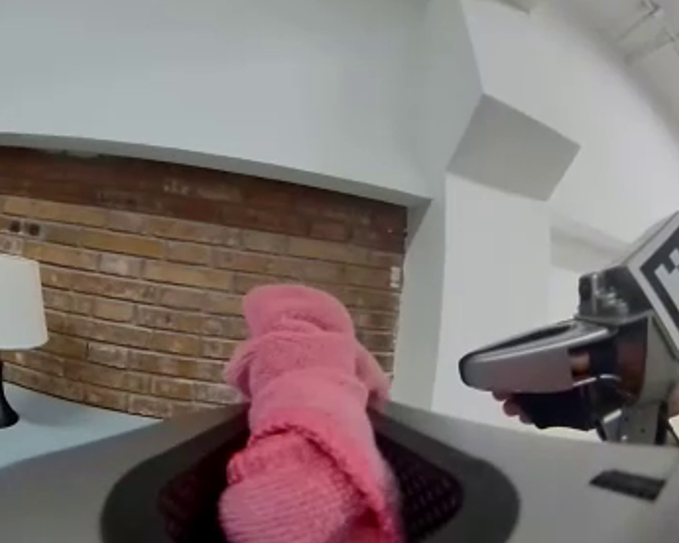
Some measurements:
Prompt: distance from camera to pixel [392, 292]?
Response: 855 mm

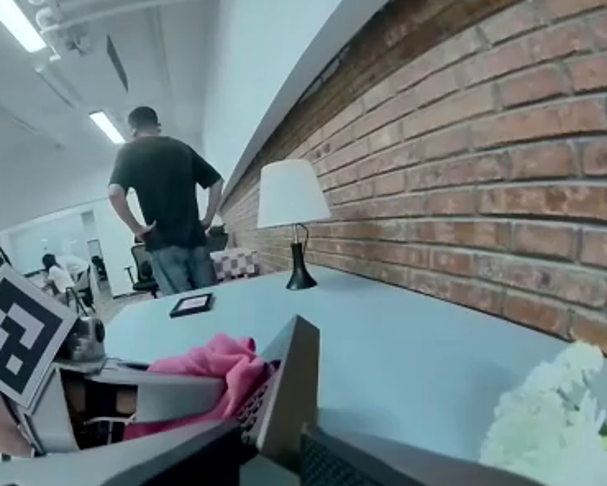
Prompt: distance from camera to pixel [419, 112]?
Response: 502 mm

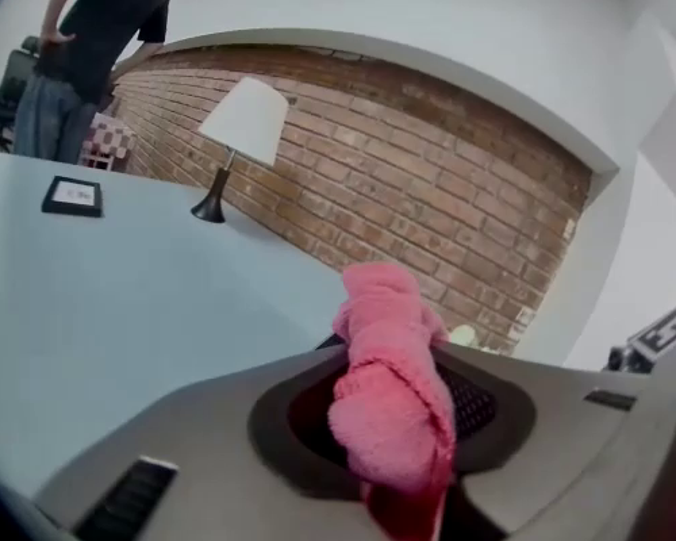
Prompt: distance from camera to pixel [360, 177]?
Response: 552 mm

